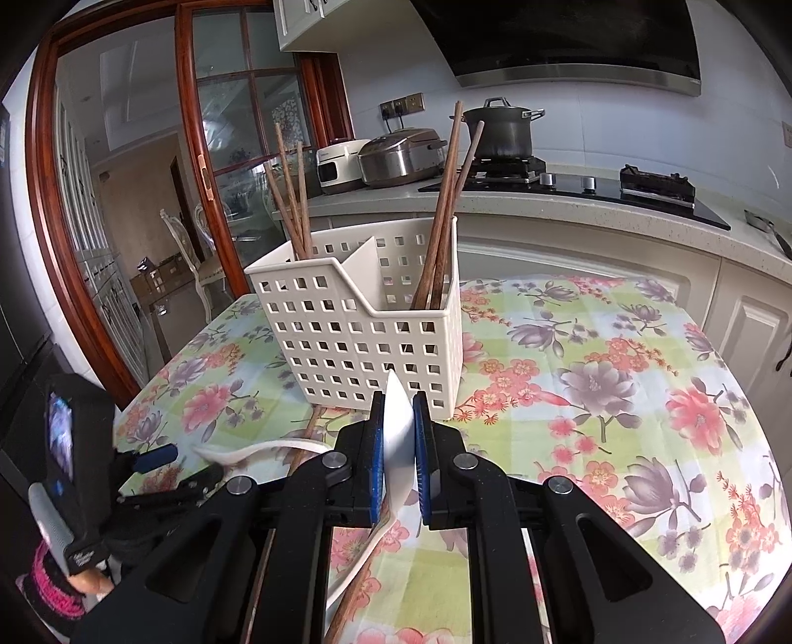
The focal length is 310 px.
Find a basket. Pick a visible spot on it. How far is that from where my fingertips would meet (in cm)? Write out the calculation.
Where the fingertips would meet: pixel (400, 411), depth ~ 12.9 cm
Basket: pixel (342, 323), depth ~ 21.3 cm
Forward = object depth - fingertip depth = 21.3 - 12.9 = 8.4 cm
Right of the fingertips ~ -4.0 cm
Down from the fingertips ~ -3.9 cm
Total distance = sqrt(forward**2 + right**2 + down**2) = sqrt(8.4**2 + (-4.0)**2 + (-3.9)**2) = 10.1 cm
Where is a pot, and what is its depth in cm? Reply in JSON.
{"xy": [507, 126], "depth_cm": 67.2}
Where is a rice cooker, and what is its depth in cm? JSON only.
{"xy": [336, 162], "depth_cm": 113.6}
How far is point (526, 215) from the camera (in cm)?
55.6
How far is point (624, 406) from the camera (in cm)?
21.1
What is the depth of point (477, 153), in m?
0.773
